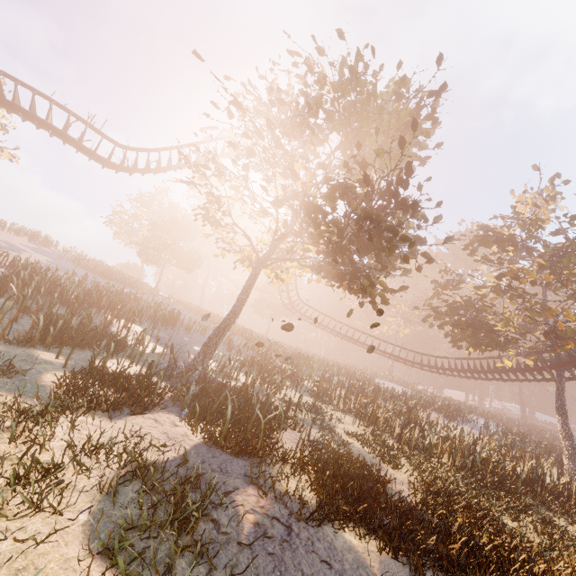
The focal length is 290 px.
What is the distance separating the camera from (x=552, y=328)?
17.7 m

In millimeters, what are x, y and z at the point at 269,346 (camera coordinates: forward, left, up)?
(24281, 1556, -4970)

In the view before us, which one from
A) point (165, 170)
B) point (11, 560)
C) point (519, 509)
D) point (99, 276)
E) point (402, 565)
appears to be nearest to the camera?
point (11, 560)

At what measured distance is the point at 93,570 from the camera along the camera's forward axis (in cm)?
308

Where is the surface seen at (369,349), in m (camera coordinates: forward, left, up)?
(12.97, -3.67, -2.78)

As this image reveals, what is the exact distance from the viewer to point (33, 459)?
155 inches

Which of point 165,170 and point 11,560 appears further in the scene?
point 165,170

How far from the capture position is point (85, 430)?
18.3ft

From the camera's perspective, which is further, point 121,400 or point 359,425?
point 359,425

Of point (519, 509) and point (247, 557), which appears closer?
point (247, 557)

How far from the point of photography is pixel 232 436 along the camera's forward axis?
300 inches

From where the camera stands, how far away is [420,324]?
51.9 m

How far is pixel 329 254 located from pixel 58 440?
9.30m

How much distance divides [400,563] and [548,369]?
22184mm

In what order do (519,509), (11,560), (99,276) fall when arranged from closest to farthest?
(11,560) < (519,509) < (99,276)

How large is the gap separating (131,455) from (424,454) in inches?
490

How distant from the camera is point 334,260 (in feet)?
32.2

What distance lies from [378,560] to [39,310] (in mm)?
13644

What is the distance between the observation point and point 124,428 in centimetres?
587

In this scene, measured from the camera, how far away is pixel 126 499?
4.21 meters

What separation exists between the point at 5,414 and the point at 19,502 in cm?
242

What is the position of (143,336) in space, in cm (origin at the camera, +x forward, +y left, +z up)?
(1239, 621, -207)

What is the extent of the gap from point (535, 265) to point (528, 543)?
1015 inches
